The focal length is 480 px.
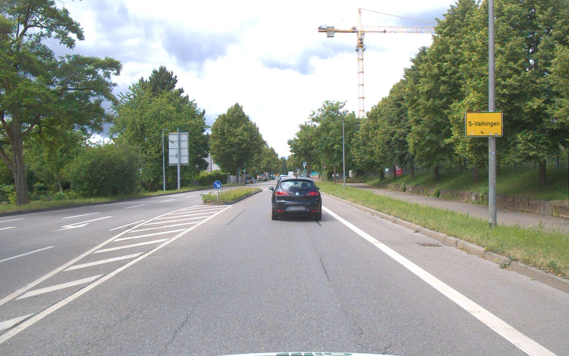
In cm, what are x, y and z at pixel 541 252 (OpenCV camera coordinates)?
(424, 123, 804)

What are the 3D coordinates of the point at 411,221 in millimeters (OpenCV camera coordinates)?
(3690, 1320, 14404)

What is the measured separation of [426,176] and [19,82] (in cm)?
3714

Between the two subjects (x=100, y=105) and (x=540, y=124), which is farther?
(x=100, y=105)

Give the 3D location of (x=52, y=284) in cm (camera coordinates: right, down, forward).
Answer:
(-326, 143, 659)

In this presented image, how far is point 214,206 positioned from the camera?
2259 centimetres

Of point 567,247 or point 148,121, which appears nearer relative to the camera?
point 567,247

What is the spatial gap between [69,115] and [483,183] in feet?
83.3

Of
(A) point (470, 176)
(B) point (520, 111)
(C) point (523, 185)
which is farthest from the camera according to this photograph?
(A) point (470, 176)

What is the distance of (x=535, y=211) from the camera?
22020 millimetres

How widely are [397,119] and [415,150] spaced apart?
10.4m

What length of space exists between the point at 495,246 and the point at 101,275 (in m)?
6.93

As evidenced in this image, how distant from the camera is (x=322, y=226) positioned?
1414 centimetres

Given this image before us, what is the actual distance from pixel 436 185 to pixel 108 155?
79.6ft

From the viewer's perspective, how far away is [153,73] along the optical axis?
6556 centimetres

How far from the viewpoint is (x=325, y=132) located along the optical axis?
208 feet

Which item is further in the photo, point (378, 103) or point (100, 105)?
point (378, 103)

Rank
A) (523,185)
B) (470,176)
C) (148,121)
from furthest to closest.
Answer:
(148,121), (470,176), (523,185)

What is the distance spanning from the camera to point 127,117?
5740 centimetres

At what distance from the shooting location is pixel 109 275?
706cm

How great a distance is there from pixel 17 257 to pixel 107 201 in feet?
73.1

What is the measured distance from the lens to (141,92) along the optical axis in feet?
187

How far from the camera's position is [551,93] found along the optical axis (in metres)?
21.4
